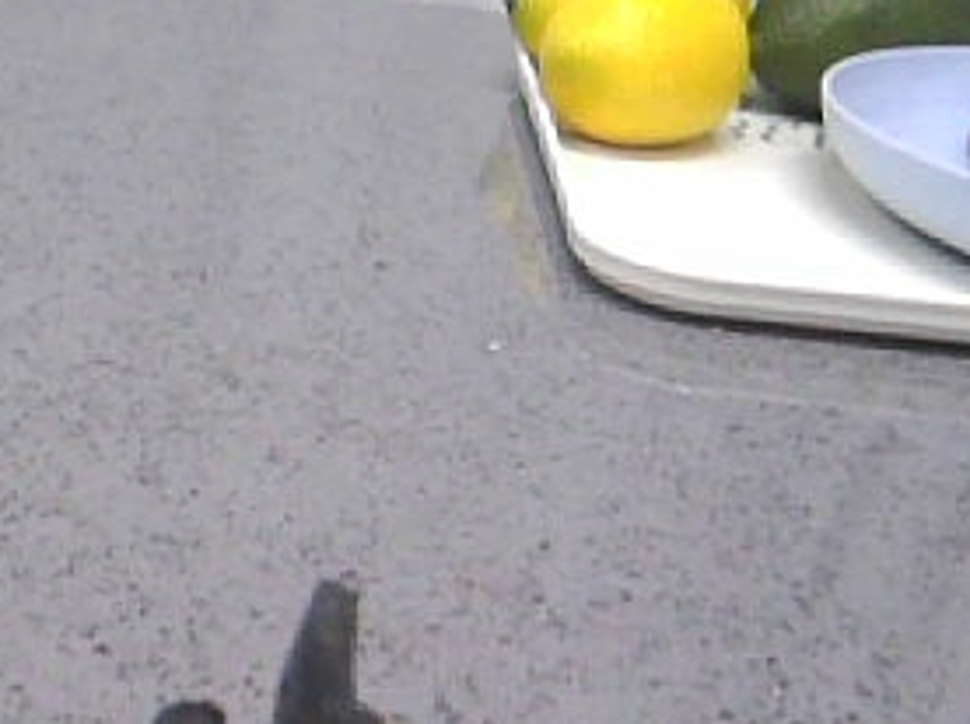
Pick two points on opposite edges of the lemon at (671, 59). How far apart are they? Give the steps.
Real span ~ 6.7 cm
Endpoints: (537, 59), (747, 59)
Span in the image = 747 - 537 = 210 px
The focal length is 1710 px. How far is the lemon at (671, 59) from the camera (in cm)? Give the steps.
Distance = focal length * real span / span in the image = 1710 * 6.7 / 210 = 54.6 cm
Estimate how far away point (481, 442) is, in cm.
35.7
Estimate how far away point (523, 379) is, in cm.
39.0
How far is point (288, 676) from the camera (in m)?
0.130
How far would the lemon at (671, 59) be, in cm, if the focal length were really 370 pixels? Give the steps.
Distance = focal length * real span / span in the image = 370 * 6.7 / 210 = 11.8 cm
